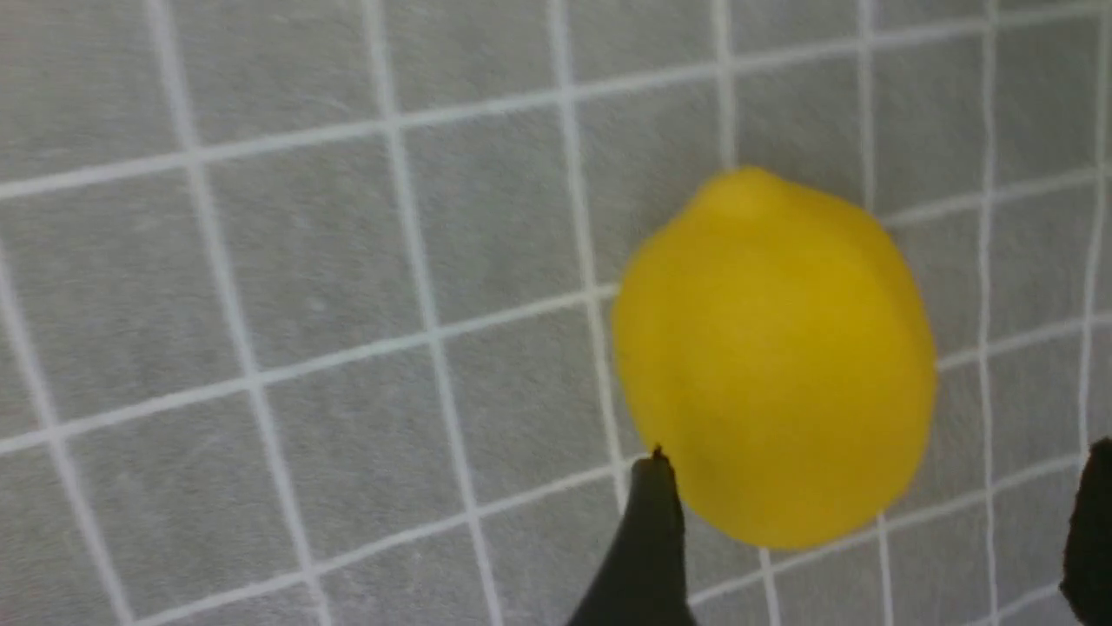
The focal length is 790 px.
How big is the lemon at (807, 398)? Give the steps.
True size ≈ 7.6 cm
Edges: (679, 214), (885, 509)
Size in pixels = √((885 − 679)² + (509 − 214)²) = 360 px
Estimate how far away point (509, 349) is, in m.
0.191
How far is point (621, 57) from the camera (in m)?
0.184
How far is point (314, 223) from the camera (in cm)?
17.0
